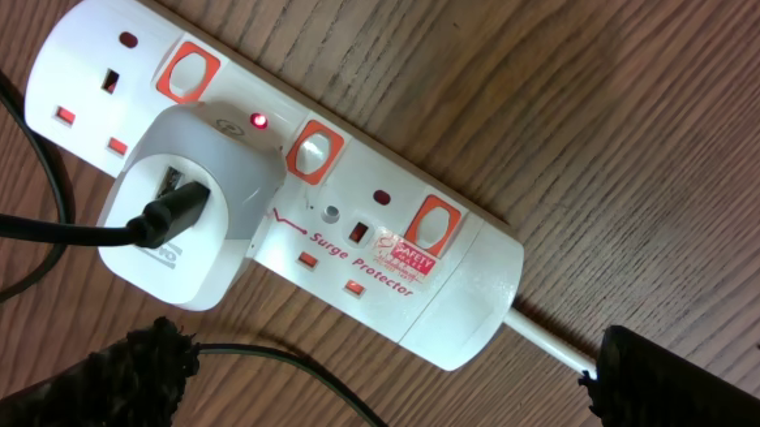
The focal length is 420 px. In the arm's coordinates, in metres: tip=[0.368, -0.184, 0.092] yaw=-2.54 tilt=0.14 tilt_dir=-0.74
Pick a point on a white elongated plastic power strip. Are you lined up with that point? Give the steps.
White elongated plastic power strip: pixel (308, 206)
Spot straight below the gripper: (402, 226)
Error right in the image ≈ -0.037 m
Error up in the image ≈ 0.008 m
Image right, in the arm's axes = (cos(yaw), sin(yaw)) = (cos(-2.54), sin(-2.54)) = (-0.824, -0.566)
Image up, in the arm's axes = (-sin(yaw), cos(yaw)) = (0.566, -0.824)
Move = error right × image right + error up × image up = -0.037 × (-0.824, -0.566) + 0.008 × (0.566, -0.824) = (0.035, 0.014) m
Target = tip + move = (0.368, -0.184) + (0.035, 0.014) = (0.403, -0.170) m
Distance to move = √(0.035² + 0.014²) = 0.038 m
Lined up (within 0.02 m)? 0.038 ≥ 0.02, so no
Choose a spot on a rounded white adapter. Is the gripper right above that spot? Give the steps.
Rounded white adapter: pixel (204, 267)
Spot straight below the gripper: (402, 226)
Error right in the image ≈ -0.064 m
Error up in the image ≈ -0.002 m
Image right, in the arm's axes = (cos(yaw), sin(yaw)) = (cos(-2.54), sin(-2.54)) = (-0.824, -0.566)
Image up, in the arm's axes = (-sin(yaw), cos(yaw)) = (0.566, -0.824)
Move = error right × image right + error up × image up = -0.064 × (-0.824, -0.566) + (-0.002) × (0.566, -0.824) = (0.052, 0.038) m
Target = tip + move = (0.368, -0.184) + (0.052, 0.038) = (0.420, -0.146) m
Distance to move = √(0.052² + 0.038²) = 0.064 m
Lined up (within 0.02 m)? 0.064 ≥ 0.02, so no
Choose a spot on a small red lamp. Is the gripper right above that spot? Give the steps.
Small red lamp: pixel (261, 121)
Spot straight below the gripper: (402, 226)
Error right in the image ≈ -0.054 m
Error up in the image ≈ 0.040 m
Image right, in the arm's axes = (cos(yaw), sin(yaw)) = (cos(-2.54), sin(-2.54)) = (-0.824, -0.566)
Image up, in the arm's axes = (-sin(yaw), cos(yaw)) = (0.566, -0.824)
Move = error right × image right + error up × image up = -0.054 × (-0.824, -0.566) + 0.040 × (0.566, -0.824) = (0.067, -0.002) m
Target = tip + move = (0.368, -0.184) + (0.067, -0.002) = (0.435, -0.186) m
Distance to move = √(0.067² + (-0.002)²) = 0.067 m
Lined up (within 0.02 m)? 0.067 ≥ 0.02, so no
